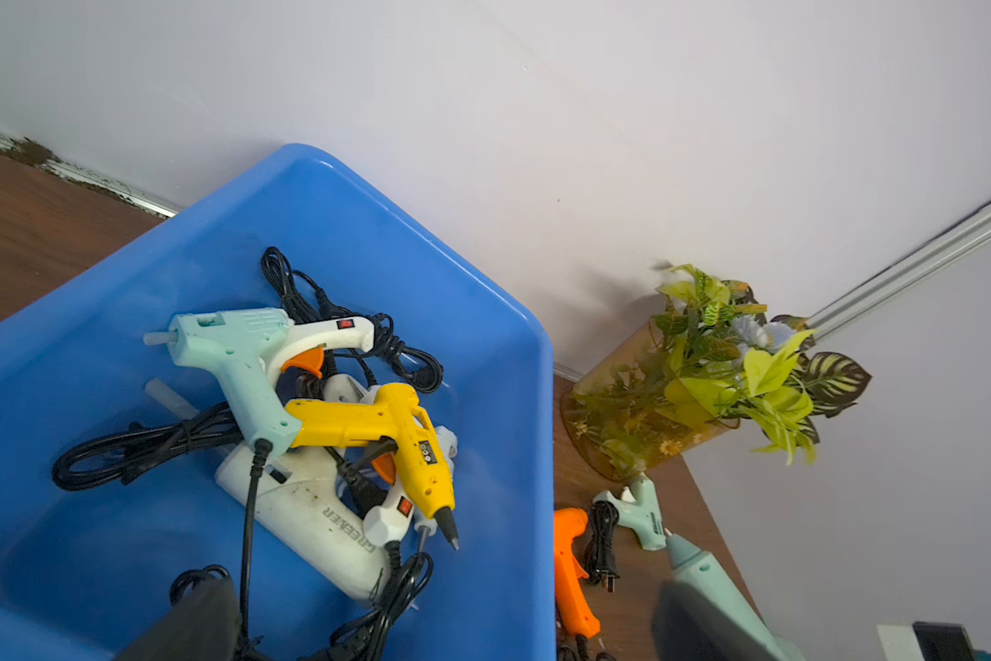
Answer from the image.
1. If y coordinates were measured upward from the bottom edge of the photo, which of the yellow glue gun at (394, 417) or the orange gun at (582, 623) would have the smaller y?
The orange gun
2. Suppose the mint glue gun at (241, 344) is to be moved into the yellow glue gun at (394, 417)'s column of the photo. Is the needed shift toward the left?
No
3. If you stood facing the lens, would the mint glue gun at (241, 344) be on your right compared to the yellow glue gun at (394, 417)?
Yes
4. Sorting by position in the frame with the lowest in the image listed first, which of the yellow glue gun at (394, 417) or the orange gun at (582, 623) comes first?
The orange gun
